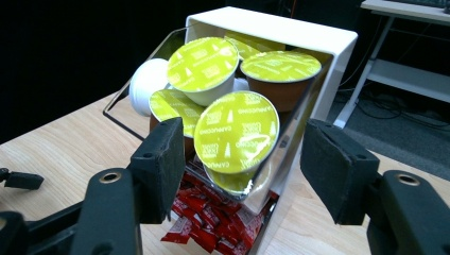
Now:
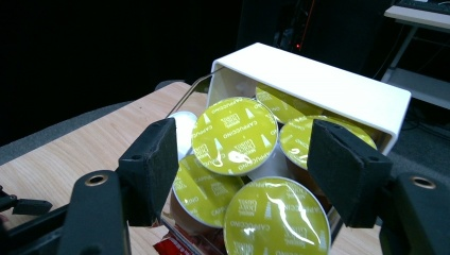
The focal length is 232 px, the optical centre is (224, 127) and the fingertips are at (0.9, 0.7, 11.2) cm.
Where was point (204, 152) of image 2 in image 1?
[176, 78]
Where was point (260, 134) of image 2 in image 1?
[224, 60]
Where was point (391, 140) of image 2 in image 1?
[333, 60]
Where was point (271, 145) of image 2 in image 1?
[232, 67]
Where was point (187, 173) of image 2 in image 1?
[163, 99]
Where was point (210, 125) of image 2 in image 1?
[182, 59]
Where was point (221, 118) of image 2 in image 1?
[191, 53]
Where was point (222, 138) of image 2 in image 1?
[191, 67]
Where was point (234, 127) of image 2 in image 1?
[202, 58]
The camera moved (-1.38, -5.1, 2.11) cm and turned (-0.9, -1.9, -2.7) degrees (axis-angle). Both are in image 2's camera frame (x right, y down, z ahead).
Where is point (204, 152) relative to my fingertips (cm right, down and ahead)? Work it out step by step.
Same point in image 1: (176, 78)
Lens distortion: small
With the camera's turn undone = (176, 78) rotated by (0.9, 1.9, 2.7) degrees = (186, 72)
Shift in y = 72 - 152 = -80 px
Pixels from centre = 72 - 127 = -55 px
Depth = (focal length * move down - pixels from centre * move ahead) / shift = (232 * (-5.1) - (-55) * 2.11) / (-80) = (-1183.2 - (-116.05)) / (-80) = -1067.15 / (-80) = 13.3 cm
Right of the camera = (x - centre x) * depth / focal length = (204 - 224) * 13.3 / 232 = -1.1 cm
Down from the camera = (y - centre y) * depth / focal length = (152 - 127) * 13.3 / 232 = 1.4 cm
From the fingertips = (right, down, depth) - fingertips = (-1.1, 1.4, 13.3) - (0.9, 0.7, 11.2) = (-2.0, 0.7, 2.1) cm
Between the fingers? no
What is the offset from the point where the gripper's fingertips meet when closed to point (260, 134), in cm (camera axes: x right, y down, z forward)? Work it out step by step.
Same point in image 1: (224, 60)
Lens distortion: small
With the camera's turn undone = (224, 60) rotated by (0.9, 1.9, 2.7) degrees = (235, 56)
Shift in y = 56 - 134 = -78 px
Pixels from centre = 56 - 127 = -71 px
Depth = (focal length * move down - pixels from centre * move ahead) / shift = (232 * (-5.1) - (-71) * 2.11) / (-78) = (-1183.2 - (-149.81)) / (-78) = -1033.39 / (-78) = 13.2 cm
Right of the camera = (x - centre x) * depth / focal length = (260 - 224) * 13.2 / 232 = 2.0 cm
Down from the camera = (y - centre y) * depth / focal length = (134 - 127) * 13.2 / 232 = 0.4 cm
From the fingertips = (right, down, depth) - fingertips = (2.0, 0.4, 13.2) - (0.9, 0.7, 11.2) = (1.1, -0.3, 2.0) cm
Between the fingers? no
